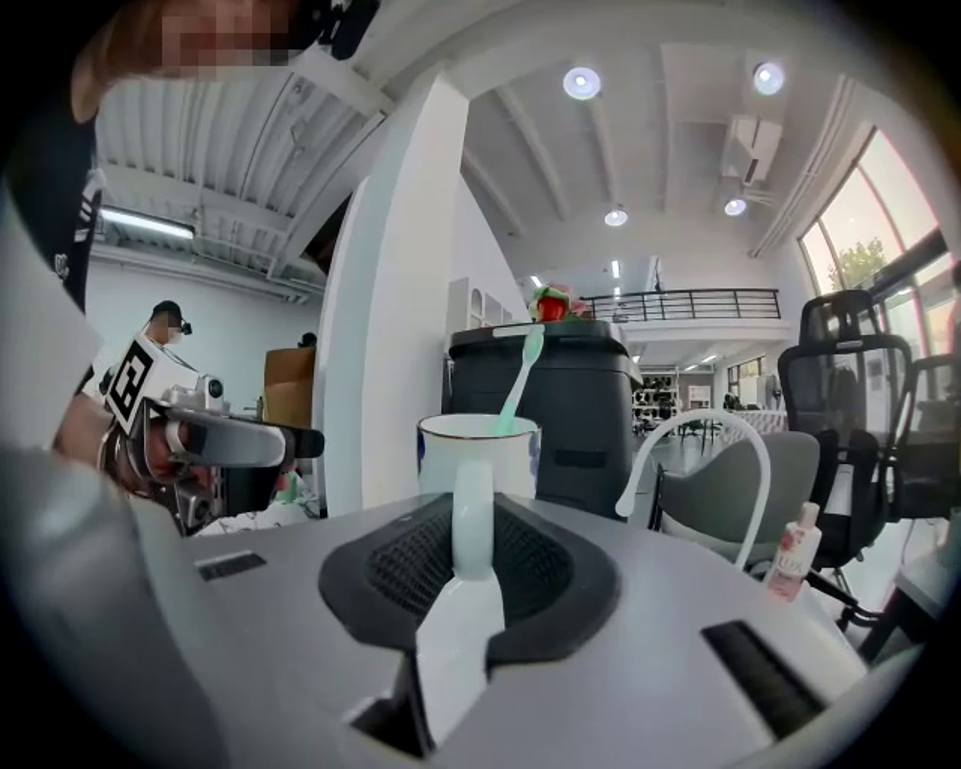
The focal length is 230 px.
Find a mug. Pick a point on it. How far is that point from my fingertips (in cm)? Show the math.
Where the fingertips would meet: at (466, 489), depth ≈ 10.7 cm
Mug: at (476, 448), depth ≈ 11.2 cm
Ahead = object depth - fingertip depth = 11.2 - 10.7 = 0.5 cm
Right of the fingertips ≈ 0.5 cm
Down from the fingertips ≈ -2.0 cm
Distance = √(ahead² + right² + down²) = √(0.5² + 0.5² + (-2.0)²) = 2.1 cm
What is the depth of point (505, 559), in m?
0.087
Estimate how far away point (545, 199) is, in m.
4.166
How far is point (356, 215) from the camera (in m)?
0.558
